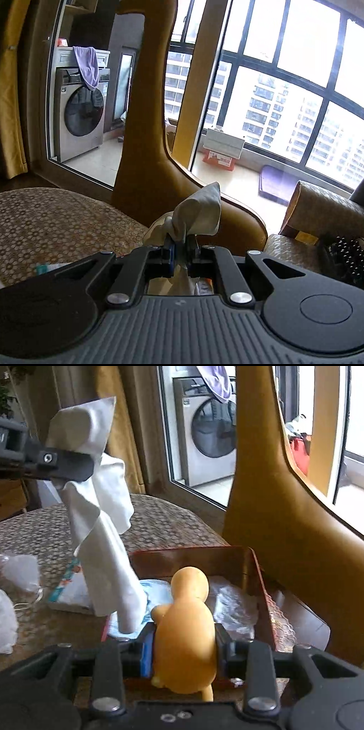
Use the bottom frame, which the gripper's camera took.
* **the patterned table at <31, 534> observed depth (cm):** 58
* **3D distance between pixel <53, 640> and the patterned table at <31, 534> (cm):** 36
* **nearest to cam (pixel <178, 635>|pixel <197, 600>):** pixel <178, 635>
